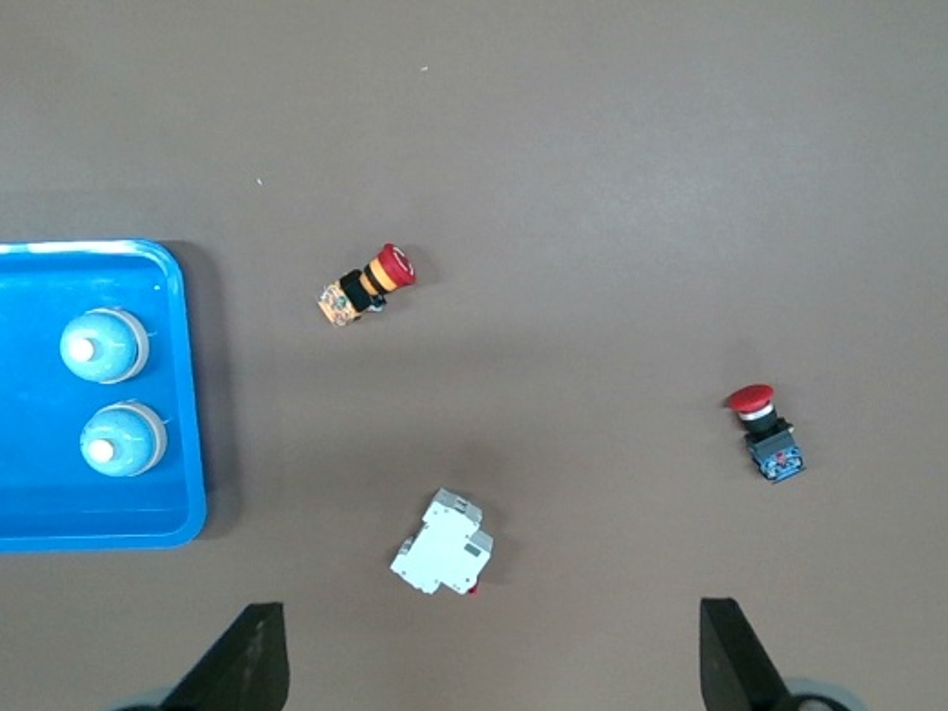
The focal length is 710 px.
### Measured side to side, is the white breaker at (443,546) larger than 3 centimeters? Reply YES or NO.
YES

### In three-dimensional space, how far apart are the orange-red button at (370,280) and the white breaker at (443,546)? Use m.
0.230 meters

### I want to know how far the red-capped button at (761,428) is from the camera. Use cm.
58.1 centimeters

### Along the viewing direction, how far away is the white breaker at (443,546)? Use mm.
593 millimeters

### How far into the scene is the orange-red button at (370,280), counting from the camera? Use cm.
57.2 centimeters

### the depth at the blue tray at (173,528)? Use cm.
60.6 centimeters

